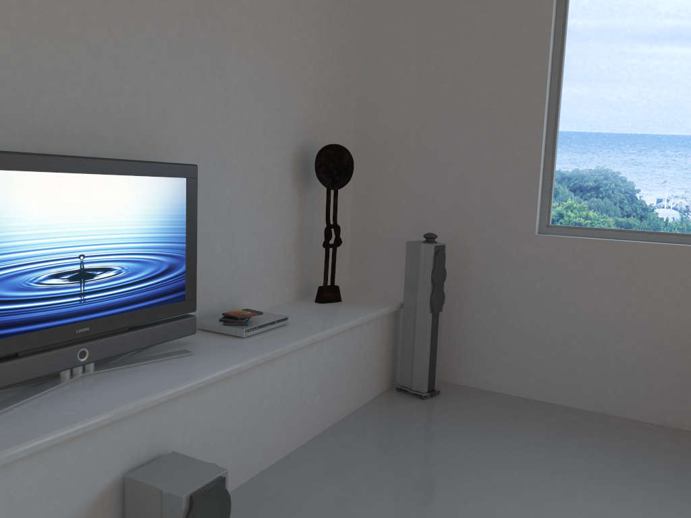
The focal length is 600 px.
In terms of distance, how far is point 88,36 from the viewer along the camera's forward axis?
266 cm

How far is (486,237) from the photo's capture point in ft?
14.5

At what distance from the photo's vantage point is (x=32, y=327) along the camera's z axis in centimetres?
230

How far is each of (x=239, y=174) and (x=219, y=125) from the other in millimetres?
333

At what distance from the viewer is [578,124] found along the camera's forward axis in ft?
13.7

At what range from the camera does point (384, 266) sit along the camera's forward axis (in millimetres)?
4848

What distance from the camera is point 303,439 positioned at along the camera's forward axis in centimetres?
346

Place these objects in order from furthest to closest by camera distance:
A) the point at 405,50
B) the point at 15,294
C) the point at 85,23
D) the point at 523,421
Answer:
the point at 405,50 > the point at 523,421 > the point at 85,23 > the point at 15,294

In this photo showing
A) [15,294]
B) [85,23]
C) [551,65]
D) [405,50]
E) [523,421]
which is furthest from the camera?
[405,50]

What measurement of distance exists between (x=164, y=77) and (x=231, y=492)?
210cm

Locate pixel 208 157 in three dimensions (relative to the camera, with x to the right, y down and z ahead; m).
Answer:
(-0.78, -0.58, 3.41)

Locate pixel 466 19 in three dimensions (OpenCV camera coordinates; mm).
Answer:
(881, -1745, 4354)

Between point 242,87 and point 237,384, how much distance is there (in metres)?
1.80

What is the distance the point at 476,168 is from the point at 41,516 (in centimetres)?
348

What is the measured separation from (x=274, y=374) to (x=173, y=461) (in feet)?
2.75

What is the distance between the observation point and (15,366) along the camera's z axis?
2.25m

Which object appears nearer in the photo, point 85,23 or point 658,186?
point 85,23

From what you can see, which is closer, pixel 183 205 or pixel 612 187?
pixel 183 205

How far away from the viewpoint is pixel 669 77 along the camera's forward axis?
388 cm

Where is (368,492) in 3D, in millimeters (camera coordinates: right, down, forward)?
(111, 1149, 2940)

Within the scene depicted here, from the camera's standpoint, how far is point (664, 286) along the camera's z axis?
3.89m

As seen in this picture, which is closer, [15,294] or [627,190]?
[15,294]

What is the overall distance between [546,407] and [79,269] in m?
3.22
